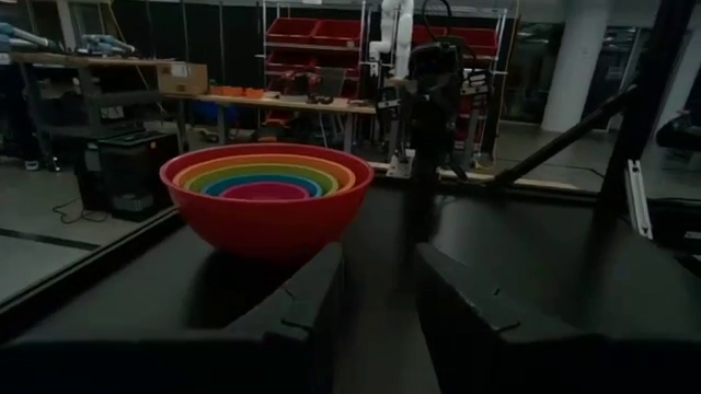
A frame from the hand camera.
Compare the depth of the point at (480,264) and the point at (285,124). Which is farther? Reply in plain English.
The more distant is the point at (285,124).

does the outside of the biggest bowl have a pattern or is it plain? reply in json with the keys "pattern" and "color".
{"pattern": "plain", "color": "red"}

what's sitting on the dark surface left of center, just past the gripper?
it's a set of colorful bowls nested inside each other.

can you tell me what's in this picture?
a dim workshop or lab seen from a gripper, with nested rainbow-colored bowls on a black table and workbenches, shelves of red bins and robot arms behind.

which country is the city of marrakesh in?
marrakesh is in morocco.

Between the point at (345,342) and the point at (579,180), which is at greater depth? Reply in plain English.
I think the point at (579,180).

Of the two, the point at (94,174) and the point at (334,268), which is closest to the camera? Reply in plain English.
That's the point at (334,268).

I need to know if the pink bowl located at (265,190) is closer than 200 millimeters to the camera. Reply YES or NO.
NO

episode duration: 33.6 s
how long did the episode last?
33.6 seconds

